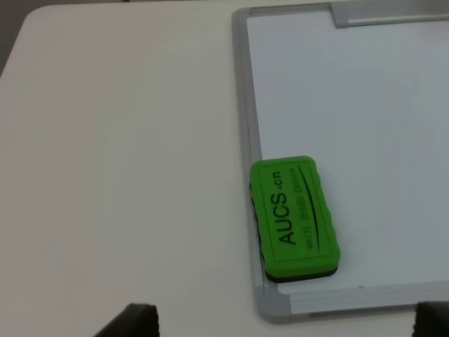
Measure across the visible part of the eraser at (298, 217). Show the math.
True size ≈ 5.9 cm
Endpoints: (257, 224), (328, 212)
Size in pixels = √((328 − 257)² + (224 − 212)²) = 72 px
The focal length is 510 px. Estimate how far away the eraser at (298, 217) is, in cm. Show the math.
Distance from the camera = focal length × true size ÷ size in pixels = 510 × 5.9 ÷ 72 = 41.8 cm
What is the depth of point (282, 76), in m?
0.557
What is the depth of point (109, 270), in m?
0.418
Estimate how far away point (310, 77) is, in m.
0.557
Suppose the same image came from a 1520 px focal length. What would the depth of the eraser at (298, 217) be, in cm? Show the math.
Distance from the camera = focal length × true size ÷ size in pixels = 1520 × 5.9 ÷ 72 = 124.6 cm
